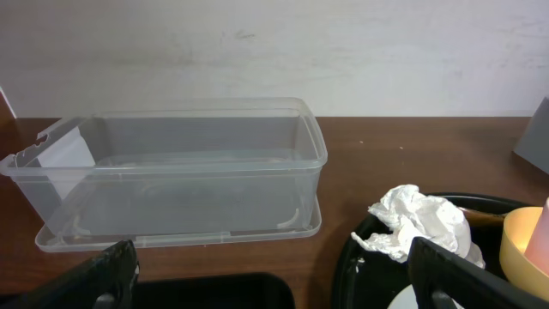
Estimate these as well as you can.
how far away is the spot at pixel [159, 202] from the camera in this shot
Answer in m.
0.290
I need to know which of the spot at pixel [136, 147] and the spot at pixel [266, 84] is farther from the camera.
spot at pixel [266, 84]
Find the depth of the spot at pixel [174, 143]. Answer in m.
0.454
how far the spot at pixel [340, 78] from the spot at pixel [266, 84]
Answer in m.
0.156
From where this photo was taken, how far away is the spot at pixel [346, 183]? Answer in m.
0.415
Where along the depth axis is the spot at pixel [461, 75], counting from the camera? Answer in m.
0.589
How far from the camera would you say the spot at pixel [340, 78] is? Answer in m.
0.586
